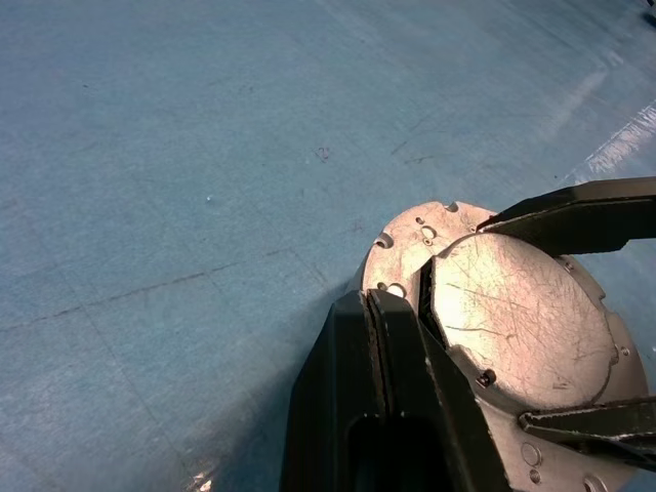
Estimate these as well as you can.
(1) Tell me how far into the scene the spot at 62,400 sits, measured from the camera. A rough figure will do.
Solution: 11 centimeters
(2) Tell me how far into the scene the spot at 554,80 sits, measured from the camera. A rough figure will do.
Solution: 35 centimeters
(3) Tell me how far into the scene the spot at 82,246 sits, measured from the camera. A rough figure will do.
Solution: 14 centimeters
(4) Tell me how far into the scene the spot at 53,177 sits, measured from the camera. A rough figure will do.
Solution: 15 centimeters
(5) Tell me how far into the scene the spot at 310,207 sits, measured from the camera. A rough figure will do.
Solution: 18 centimeters
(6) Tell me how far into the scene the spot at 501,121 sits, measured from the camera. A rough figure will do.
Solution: 29 centimeters
